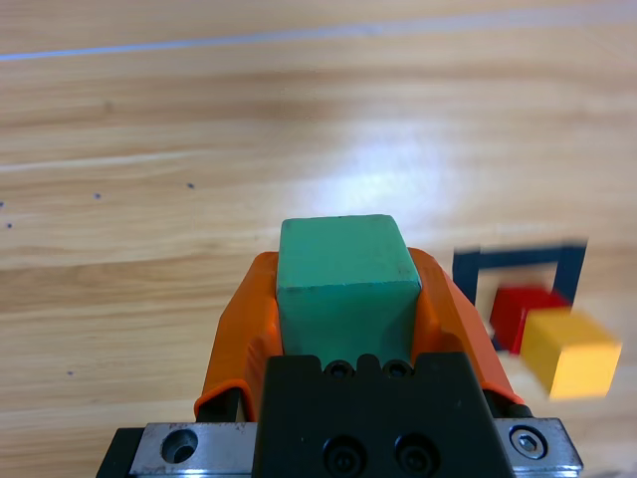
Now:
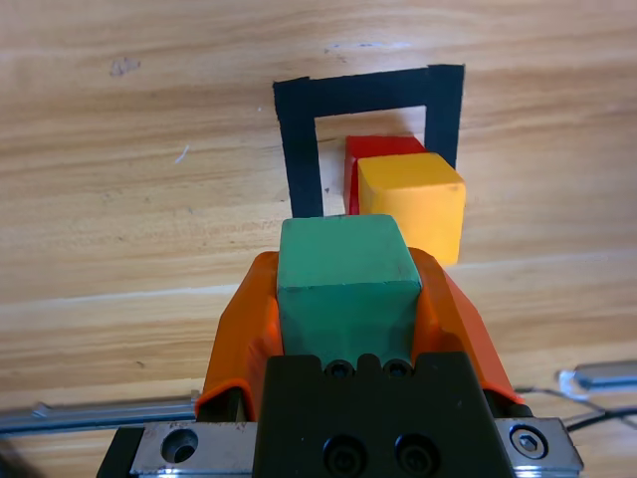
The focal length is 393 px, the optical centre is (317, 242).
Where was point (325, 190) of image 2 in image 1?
hidden
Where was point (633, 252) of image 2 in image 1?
out of view
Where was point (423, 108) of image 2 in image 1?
[555, 265]
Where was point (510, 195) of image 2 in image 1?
[611, 323]
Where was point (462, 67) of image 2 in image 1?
[585, 241]
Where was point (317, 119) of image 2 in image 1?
[479, 273]
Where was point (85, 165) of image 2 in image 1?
hidden
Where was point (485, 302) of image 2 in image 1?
[585, 400]
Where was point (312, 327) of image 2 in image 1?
moved
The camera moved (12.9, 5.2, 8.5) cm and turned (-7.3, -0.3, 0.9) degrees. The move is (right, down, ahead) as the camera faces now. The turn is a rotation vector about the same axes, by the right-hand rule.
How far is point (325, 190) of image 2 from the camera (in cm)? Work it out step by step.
Same point in image 1: hidden, so can't triangulate
Depth by eye: about 24.1 cm
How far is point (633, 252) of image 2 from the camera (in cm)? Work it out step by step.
Same point in image 1: out of view, so can't triangulate
Depth by eye: about 27.0 cm
